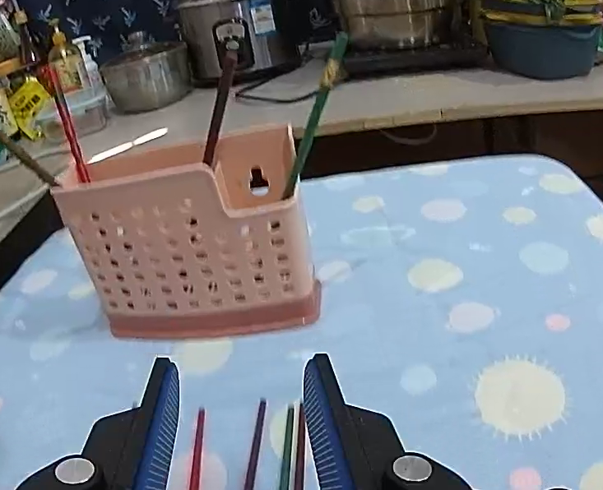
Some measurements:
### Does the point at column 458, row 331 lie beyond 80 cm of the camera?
nope

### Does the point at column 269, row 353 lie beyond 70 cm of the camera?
nope

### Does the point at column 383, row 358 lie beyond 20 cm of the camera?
yep

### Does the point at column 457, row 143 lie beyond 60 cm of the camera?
yep

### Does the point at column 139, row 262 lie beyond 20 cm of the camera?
yep

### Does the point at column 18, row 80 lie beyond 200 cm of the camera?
nope

